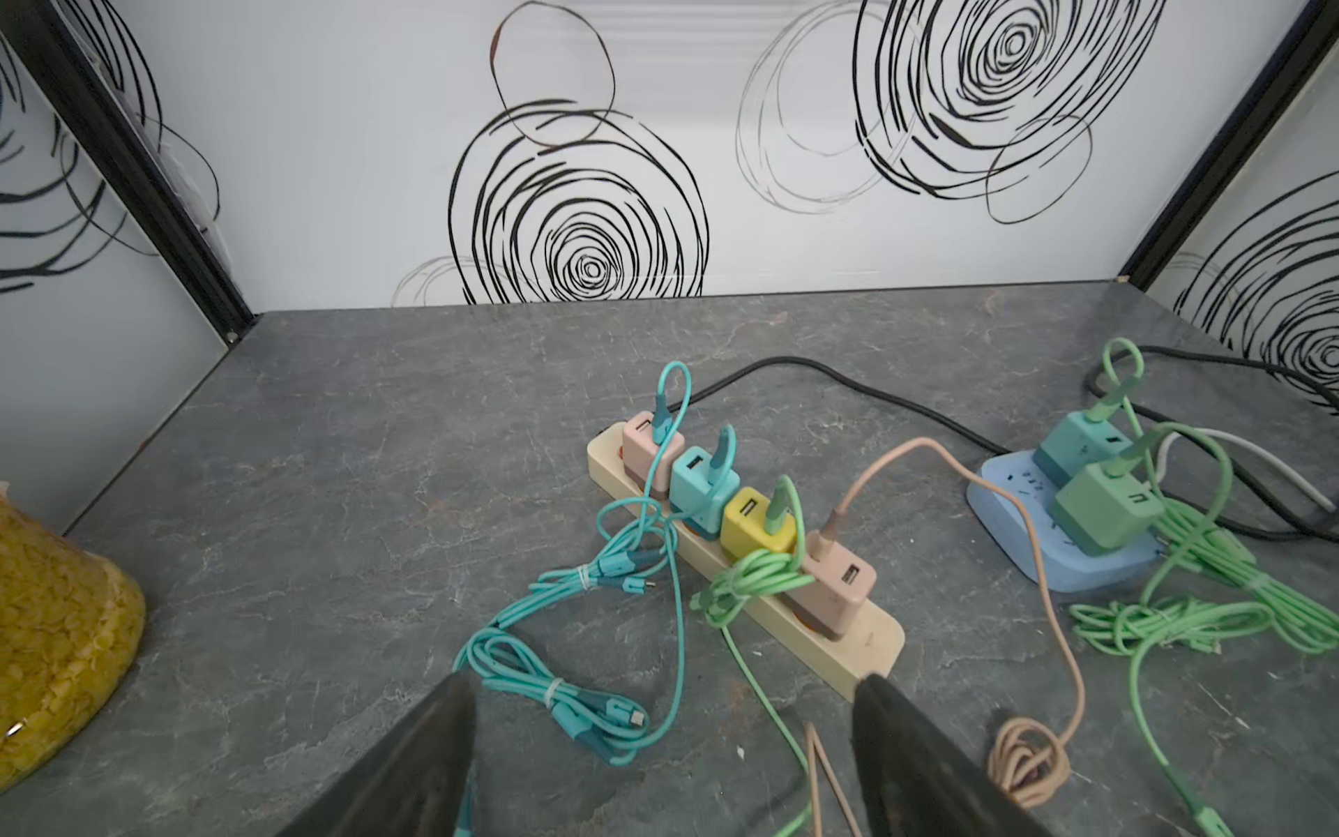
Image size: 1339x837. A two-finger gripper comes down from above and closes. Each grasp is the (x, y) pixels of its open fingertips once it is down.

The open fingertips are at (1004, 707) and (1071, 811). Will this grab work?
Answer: Yes

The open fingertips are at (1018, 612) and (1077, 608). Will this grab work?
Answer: No

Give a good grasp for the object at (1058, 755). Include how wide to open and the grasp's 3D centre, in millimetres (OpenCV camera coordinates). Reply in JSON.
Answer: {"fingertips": [[1009, 697], [1106, 761]], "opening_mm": 48, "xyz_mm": [223, 162, 266]}

